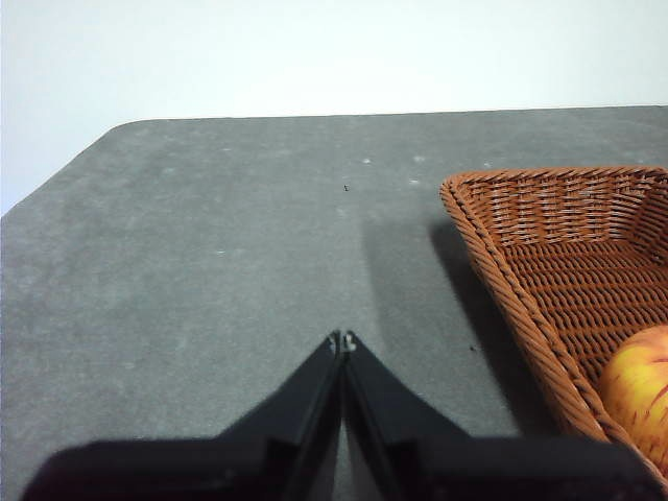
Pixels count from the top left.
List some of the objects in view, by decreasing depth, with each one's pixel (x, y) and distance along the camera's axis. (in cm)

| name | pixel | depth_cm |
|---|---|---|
| brown wicker basket | [574, 259] | 36.9 |
| red yellow apple | [634, 384] | 19.5 |

